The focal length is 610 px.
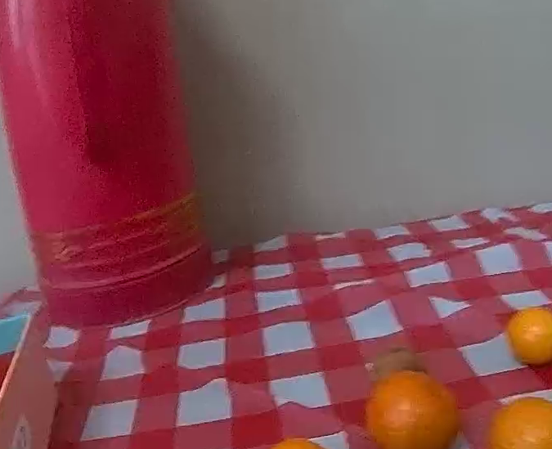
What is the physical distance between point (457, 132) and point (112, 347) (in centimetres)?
37.6

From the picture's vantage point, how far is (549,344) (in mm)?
293

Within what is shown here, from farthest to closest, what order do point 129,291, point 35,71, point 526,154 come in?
point 526,154 > point 129,291 > point 35,71

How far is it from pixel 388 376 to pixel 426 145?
365 mm

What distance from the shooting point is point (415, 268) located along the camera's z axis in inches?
17.17

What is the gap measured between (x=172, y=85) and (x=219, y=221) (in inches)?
6.48

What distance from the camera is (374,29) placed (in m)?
0.547

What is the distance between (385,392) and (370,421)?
14mm

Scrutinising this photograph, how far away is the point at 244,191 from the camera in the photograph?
577 millimetres

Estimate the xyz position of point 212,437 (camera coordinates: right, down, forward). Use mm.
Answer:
(-33, 104, 291)

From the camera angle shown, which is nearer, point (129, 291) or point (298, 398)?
point (298, 398)

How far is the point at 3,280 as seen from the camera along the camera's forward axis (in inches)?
22.74

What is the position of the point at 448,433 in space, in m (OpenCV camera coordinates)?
(0.071, 0.085, 0.235)

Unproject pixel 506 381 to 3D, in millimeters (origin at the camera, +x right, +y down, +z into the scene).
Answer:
(121, 80, 297)

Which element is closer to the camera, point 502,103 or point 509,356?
point 509,356

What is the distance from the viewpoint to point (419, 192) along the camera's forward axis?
58.7 centimetres

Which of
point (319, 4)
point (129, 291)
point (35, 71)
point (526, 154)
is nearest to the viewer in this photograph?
point (35, 71)

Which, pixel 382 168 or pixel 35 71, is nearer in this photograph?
pixel 35 71

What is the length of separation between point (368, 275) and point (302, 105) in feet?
0.617

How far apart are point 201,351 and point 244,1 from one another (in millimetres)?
324

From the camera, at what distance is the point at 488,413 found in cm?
27.0

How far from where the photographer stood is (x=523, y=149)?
581mm

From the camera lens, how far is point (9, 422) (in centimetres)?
24.3
